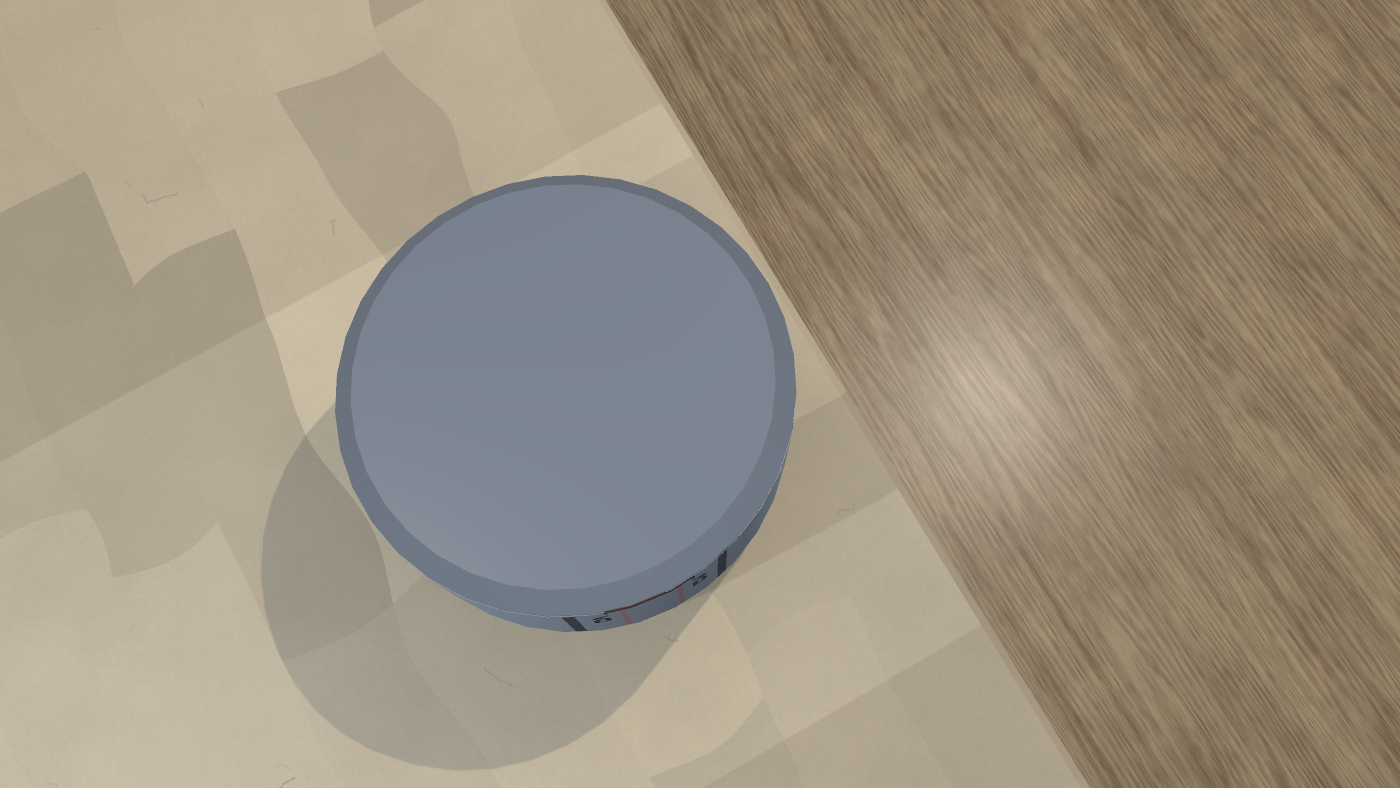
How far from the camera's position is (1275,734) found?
1033 millimetres

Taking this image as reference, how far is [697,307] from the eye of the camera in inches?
8.75

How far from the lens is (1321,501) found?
1.091 metres

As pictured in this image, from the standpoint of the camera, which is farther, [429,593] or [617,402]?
[429,593]

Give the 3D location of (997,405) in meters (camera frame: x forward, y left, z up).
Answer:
(1.120, -0.276, -0.011)

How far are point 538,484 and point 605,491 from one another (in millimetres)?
12

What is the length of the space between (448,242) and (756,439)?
0.226ft

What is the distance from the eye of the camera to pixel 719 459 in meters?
0.214

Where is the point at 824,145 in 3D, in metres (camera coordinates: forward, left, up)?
(1.201, -0.124, 0.247)

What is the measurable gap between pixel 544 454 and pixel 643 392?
0.021 m

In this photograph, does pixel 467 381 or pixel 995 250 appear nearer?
pixel 467 381

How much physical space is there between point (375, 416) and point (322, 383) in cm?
4.5

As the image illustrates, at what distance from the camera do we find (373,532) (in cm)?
24.6

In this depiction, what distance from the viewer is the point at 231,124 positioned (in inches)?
10.79

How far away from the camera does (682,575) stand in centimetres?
21.1

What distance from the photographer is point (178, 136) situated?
27.3cm

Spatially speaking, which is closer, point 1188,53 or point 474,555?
point 474,555
